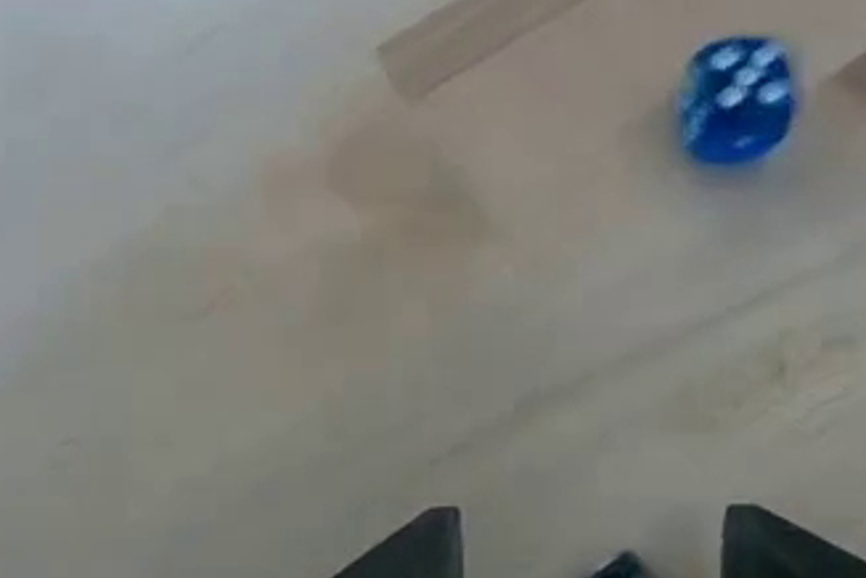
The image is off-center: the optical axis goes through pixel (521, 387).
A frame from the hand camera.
Give the coordinates of the small blue die relative to where the fingertips meet when the gripper is closed, in millimetres, camera axes x forward, y left, z up.
Answer:
11, -21, 60
